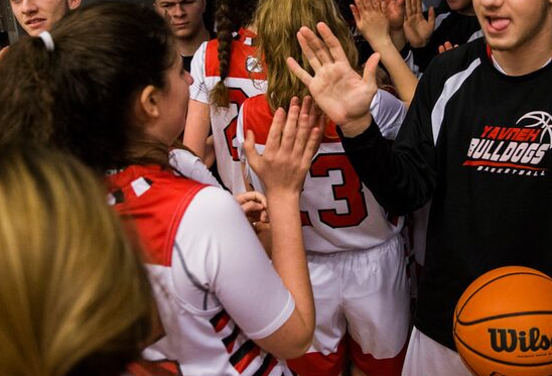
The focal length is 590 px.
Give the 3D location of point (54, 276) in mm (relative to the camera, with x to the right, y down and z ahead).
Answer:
(-217, 87, 605)

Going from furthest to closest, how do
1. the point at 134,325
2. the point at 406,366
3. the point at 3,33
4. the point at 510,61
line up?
the point at 3,33 → the point at 406,366 → the point at 510,61 → the point at 134,325

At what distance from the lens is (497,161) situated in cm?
157

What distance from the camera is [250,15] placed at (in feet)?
7.60

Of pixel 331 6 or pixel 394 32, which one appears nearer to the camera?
pixel 331 6

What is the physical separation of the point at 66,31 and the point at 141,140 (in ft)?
0.76

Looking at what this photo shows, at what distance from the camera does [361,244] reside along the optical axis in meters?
1.95

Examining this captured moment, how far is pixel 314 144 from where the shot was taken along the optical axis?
4.28 feet

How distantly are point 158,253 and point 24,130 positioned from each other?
305mm

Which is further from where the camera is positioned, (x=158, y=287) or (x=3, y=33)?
(x=3, y=33)

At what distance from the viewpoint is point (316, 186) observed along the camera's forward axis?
189 cm

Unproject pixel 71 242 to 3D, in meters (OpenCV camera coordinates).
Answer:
(-0.21, 0.06, 0.63)

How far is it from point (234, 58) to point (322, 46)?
0.68 metres

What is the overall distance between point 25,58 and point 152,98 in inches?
8.8

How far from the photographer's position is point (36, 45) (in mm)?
1049

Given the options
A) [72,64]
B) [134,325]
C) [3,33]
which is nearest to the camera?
[134,325]

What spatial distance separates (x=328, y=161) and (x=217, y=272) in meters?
0.89

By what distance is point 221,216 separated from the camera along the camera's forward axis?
1.02 m

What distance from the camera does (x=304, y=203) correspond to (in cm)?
192

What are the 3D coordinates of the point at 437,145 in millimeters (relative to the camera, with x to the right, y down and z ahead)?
(463, -121, 1670)

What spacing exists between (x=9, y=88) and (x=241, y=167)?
3.89 ft

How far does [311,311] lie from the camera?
3.89 ft

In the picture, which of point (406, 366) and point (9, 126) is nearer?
point (9, 126)
